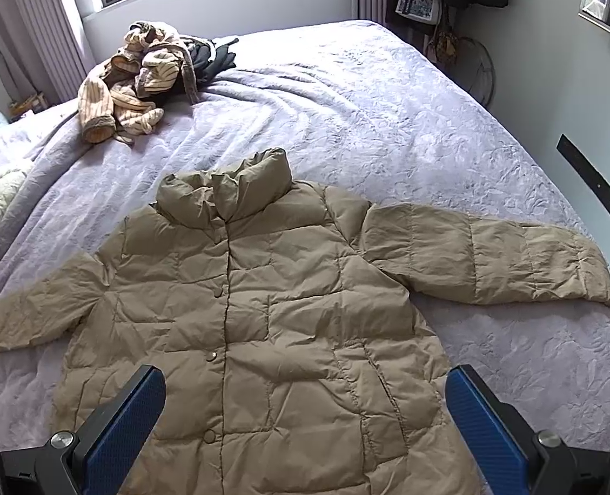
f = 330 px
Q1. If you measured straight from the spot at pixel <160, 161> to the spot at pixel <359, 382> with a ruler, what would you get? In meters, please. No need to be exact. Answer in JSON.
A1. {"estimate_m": 0.72}

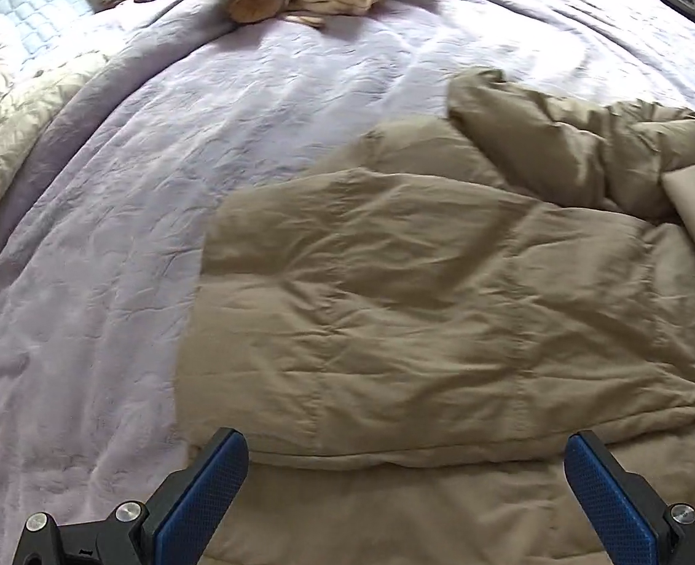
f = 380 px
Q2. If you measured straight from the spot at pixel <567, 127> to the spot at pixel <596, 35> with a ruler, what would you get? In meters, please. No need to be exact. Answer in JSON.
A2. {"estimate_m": 0.42}

